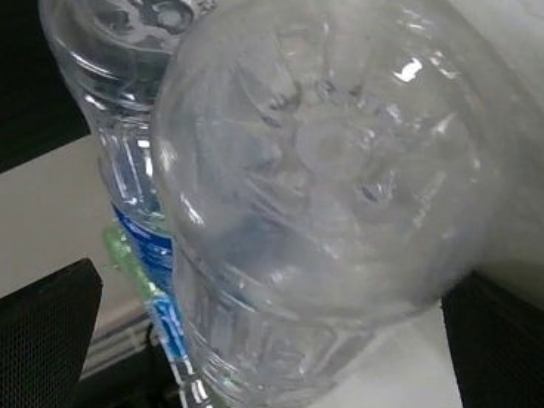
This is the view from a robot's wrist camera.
**Question:** How close are the fingertips to the unlabelled bottle at 325,179, distance-wise? Round it. Tell me briefly.
**Answer:** 0.04m, roughly.

